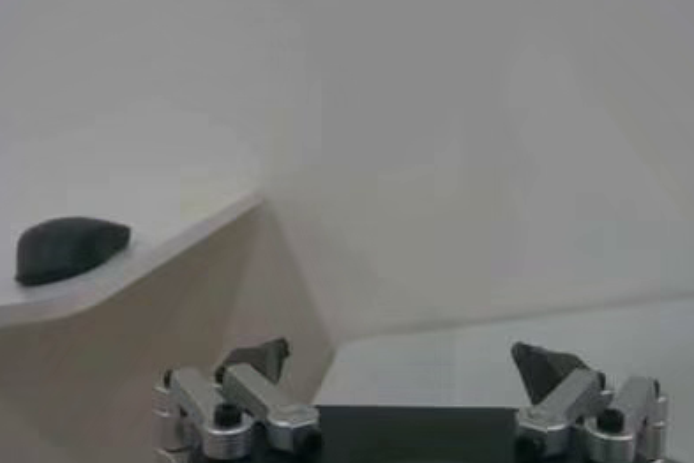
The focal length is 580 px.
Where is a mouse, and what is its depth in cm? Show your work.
Position in the image: (71, 246)
Opposite edges: (15, 260), (129, 232)
Span in the image = sqrt((129 - 15)^2 + (260 - 232)^2) = 117 px
Real span ≈ 8.9 cm
Depth = focal length * real span / span in the image = 580 * 8.9 / 117 = 44.1 cm
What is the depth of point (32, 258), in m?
0.421
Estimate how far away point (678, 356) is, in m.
0.534
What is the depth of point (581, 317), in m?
0.649
